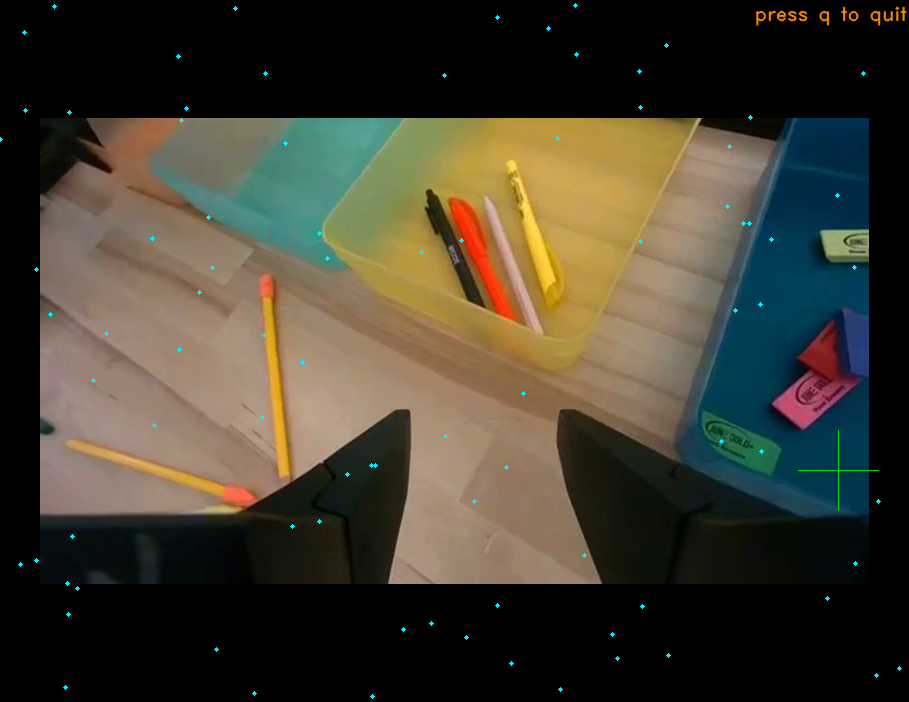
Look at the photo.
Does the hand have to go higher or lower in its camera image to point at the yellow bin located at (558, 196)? up
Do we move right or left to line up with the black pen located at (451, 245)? left
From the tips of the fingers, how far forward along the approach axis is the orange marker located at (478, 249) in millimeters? roughly 229mm
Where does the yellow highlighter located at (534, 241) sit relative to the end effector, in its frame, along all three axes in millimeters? right: 49mm / up: 23mm / forward: 224mm
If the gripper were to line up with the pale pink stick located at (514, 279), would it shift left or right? right
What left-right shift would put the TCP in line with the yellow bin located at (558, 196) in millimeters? right: 73mm
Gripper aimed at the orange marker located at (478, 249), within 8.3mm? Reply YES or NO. NO
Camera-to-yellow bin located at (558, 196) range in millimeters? roughly 334mm
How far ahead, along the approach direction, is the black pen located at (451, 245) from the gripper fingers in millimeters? roughly 236mm
